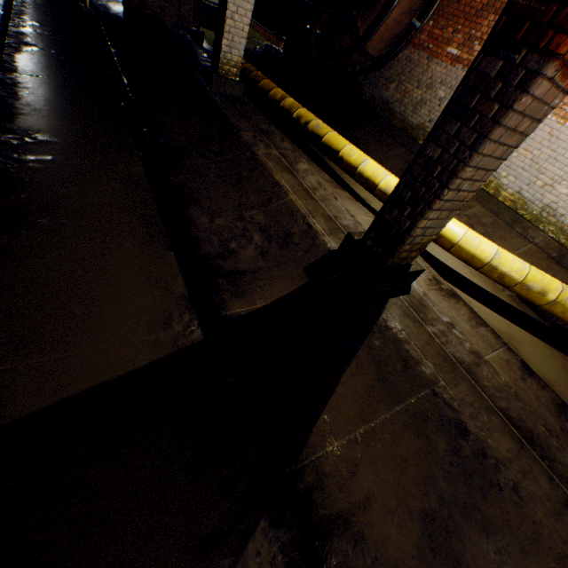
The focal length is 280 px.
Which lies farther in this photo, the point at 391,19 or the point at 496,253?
the point at 391,19

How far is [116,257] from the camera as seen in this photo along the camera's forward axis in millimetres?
2607

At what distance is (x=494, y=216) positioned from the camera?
5957mm

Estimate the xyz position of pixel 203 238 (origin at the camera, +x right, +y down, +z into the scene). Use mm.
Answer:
(-844, -480, 2984)

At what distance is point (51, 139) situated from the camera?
347 centimetres

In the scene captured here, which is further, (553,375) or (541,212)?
(541,212)

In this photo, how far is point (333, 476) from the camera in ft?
6.04

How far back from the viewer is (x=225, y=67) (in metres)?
5.21

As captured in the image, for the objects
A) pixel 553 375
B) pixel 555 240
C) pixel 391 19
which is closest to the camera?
pixel 553 375

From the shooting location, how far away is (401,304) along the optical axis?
109 inches

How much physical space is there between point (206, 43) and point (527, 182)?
10546mm

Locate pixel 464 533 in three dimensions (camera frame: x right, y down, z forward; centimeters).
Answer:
(111, 154, 175)

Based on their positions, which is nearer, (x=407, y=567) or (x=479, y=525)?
(x=407, y=567)

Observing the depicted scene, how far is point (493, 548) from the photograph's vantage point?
171cm

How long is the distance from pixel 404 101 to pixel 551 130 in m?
3.50

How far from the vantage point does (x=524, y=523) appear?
1752mm

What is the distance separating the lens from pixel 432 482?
6.23 feet

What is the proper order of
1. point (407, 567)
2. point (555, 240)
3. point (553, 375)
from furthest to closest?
point (555, 240)
point (553, 375)
point (407, 567)

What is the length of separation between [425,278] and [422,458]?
8.33 ft

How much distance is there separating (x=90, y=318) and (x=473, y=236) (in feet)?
15.3

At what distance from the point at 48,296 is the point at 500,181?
774 cm

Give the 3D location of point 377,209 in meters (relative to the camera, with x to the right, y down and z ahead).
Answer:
(1.77, -1.42, 5.38)

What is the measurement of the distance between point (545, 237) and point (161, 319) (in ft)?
22.4
